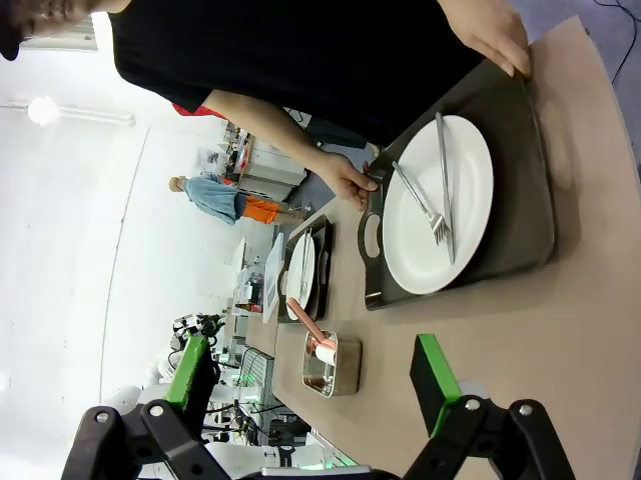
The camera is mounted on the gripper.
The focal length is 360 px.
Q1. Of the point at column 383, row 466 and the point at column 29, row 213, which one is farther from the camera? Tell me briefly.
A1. The point at column 29, row 213 is farther.

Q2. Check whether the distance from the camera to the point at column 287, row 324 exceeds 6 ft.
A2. No.

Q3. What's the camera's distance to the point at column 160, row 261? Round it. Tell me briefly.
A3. About 15 ft from the camera.

